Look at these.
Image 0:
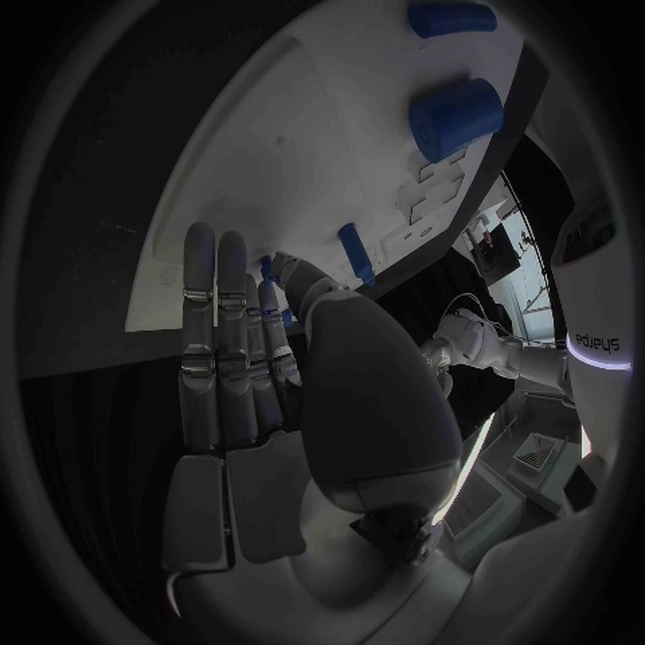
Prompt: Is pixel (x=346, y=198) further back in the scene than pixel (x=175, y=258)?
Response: Yes

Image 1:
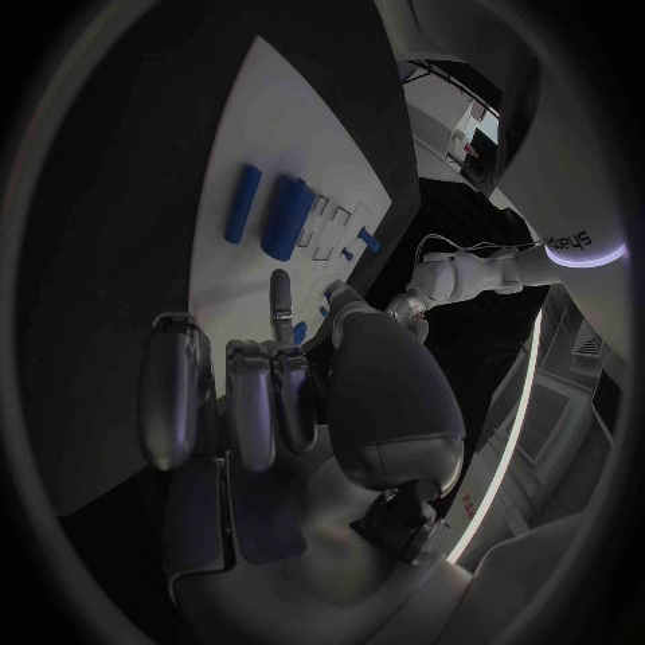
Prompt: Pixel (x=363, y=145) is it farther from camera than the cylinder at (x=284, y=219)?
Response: Yes

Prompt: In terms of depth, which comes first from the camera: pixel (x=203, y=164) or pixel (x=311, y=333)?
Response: Pixel (x=203, y=164) is the nearer one.

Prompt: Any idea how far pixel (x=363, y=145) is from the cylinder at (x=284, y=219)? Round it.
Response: About 14 cm, straight-line.

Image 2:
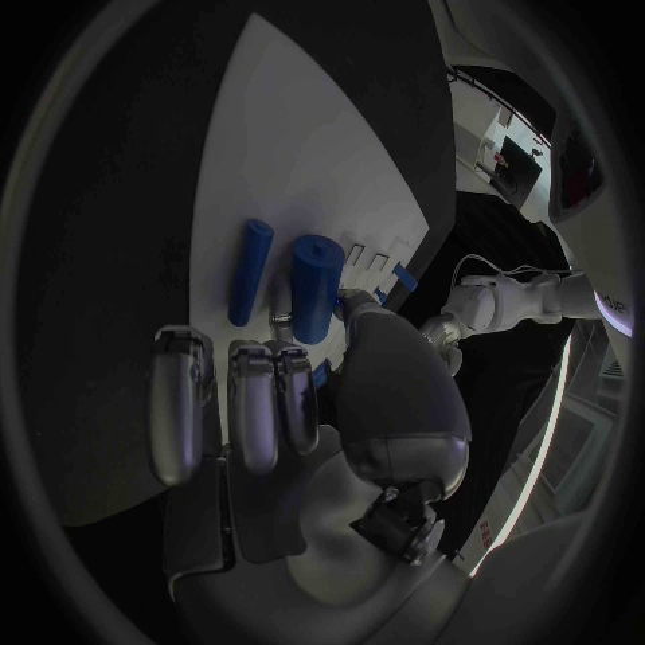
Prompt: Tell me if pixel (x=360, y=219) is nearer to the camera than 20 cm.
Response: Yes

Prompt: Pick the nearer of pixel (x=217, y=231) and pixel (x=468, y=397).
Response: Looks like pixel (x=217, y=231).

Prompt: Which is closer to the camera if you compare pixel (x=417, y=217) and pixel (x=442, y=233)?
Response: Closer: pixel (x=417, y=217)

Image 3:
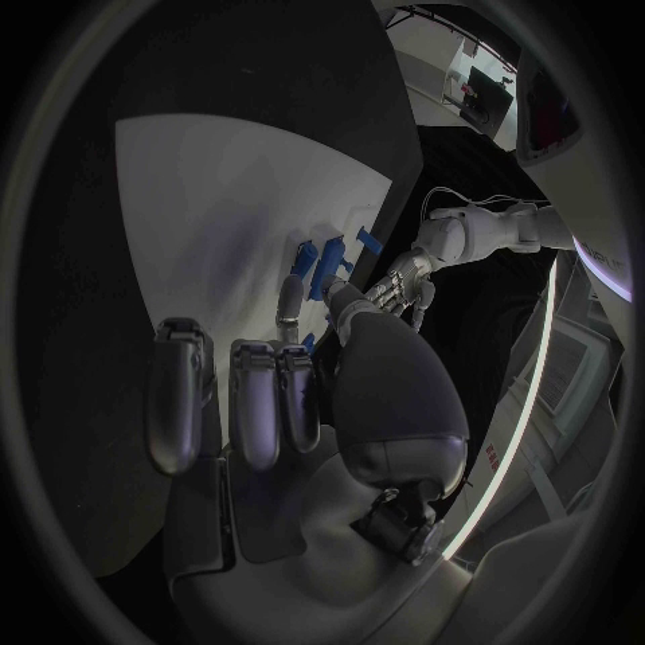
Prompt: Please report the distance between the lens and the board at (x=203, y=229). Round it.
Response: Approximately 9 cm.

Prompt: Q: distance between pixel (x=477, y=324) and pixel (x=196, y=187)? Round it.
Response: Roughly 116 cm in a straight line.

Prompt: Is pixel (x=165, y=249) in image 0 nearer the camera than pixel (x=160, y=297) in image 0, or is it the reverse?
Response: I'd say pixel (x=165, y=249) in image 0.

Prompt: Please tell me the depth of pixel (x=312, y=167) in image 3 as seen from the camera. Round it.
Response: It's roughly 13 cm from the lens.

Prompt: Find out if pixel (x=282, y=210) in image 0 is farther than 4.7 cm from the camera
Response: Yes

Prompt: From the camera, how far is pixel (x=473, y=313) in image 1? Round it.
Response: Depth: 89 cm.

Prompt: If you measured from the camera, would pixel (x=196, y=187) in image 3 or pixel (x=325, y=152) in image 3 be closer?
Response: Closer: pixel (x=196, y=187) in image 3

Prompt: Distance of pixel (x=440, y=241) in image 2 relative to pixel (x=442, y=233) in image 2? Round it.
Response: Around 4 cm.

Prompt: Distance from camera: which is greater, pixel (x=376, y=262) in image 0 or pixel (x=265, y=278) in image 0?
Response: I think pixel (x=376, y=262) in image 0.

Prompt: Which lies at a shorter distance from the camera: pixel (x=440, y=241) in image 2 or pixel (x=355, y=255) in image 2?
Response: It's pixel (x=355, y=255) in image 2.

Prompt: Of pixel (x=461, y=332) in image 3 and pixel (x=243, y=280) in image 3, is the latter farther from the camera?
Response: No

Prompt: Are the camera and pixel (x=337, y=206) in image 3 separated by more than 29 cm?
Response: No

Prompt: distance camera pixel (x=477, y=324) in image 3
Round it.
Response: 76 cm from the camera.

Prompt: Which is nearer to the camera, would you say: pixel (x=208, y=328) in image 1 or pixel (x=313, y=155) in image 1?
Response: Pixel (x=313, y=155) in image 1, it seems.

